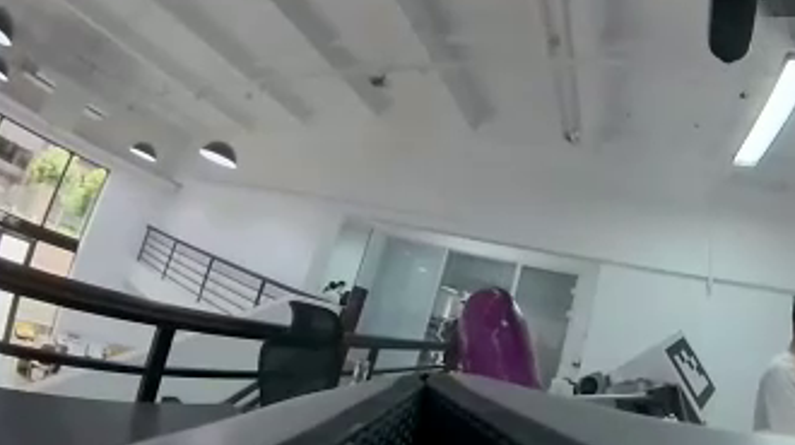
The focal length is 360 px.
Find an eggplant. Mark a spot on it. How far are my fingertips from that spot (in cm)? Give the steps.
Where the fingertips would meet: at (453, 366), depth: about 11.0 cm
Eggplant: at (497, 335), depth: about 20.7 cm
Forward = object depth - fingertip depth = 20.7 - 11.0 = 9.7 cm
Right of the fingertips: about 3.3 cm
Down from the fingertips: about 2.8 cm
Total distance = sqrt(forward^2 + right^2 + down^2) = sqrt(9.7^2 + 3.3^2 + 2.8^2) = 10.6 cm
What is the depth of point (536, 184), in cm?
415.0
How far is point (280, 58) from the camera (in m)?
4.55
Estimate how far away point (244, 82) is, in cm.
504.5
